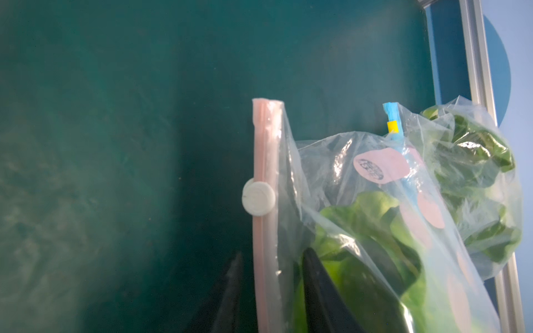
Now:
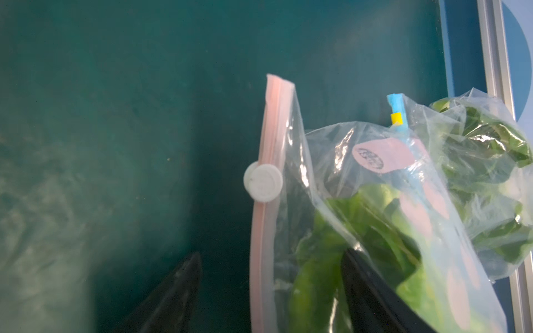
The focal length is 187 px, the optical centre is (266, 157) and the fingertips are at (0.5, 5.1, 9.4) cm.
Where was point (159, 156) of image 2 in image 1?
[170, 176]
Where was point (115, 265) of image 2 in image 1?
[128, 288]
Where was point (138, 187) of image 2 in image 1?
[151, 209]
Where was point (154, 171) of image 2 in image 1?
[166, 192]
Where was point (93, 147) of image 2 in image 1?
[106, 171]
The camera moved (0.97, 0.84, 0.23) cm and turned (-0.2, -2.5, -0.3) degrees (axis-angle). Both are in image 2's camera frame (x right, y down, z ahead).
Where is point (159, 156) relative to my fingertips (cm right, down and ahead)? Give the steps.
In image 1: (170, 176)
Lens distortion: small
With the camera's turn undone = (170, 176) rotated by (0.2, 2.5, 0.3) degrees = (180, 174)
Disparity in x = 180 - 159 = 21 px
Pixels from centre = 180 - 266 = -86 px
Depth = (focal length * move right - pixels from centre * move ahead) / disparity = (187 * 0.97 - (-86) * 0.23) / 21 = (181.39 - (-19.78)) / 21 = 201.17 / 21 = 9.6 cm
Right of the camera = (x - centre x) * depth / focal length = (159 - 266) * 9.6 / 187 = -5.5 cm
Down from the camera = (y - centre y) * depth / focal length = (156 - 157) * 9.6 / 187 = -0.1 cm
Offset = (right, down, depth) - fingertips = (-5.5, -0.1, 9.6) - (0.5, 5.1, 9.4) = (-6.0, -5.2, 0.2) cm
Between the fingers? no
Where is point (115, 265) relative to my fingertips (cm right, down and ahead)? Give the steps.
In image 1: (128, 288)
Lens distortion: small
With the camera's turn undone = (128, 288) rotated by (0.2, 2.5, 0.3) degrees = (140, 282)
Disparity in x = 140 - 115 = 25 px
Pixels from centre = 140 - 266 = -126 px
Depth = (focal length * move right - pixels from centre * move ahead) / disparity = (187 * 0.97 - (-126) * 0.23) / 25 = (181.39 - (-28.98)) / 25 = 210.37 / 25 = 8.4 cm
Right of the camera ~ -6.8 cm
Down from the camera ~ 4.6 cm
Offset = (right, down, depth) - fingertips = (-6.8, 4.6, 8.4) - (0.5, 5.1, 9.4) = (-7.3, -0.5, -1.0) cm
Between the fingers? no
